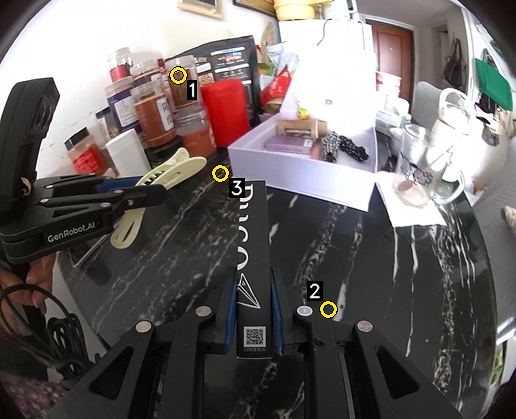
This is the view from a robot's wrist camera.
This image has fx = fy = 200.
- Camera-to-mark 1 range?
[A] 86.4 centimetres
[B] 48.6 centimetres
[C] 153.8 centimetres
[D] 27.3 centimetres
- D
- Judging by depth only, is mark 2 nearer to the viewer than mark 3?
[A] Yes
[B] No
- A
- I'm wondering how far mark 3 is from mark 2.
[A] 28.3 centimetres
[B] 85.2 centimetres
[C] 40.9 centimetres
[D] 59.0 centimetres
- A
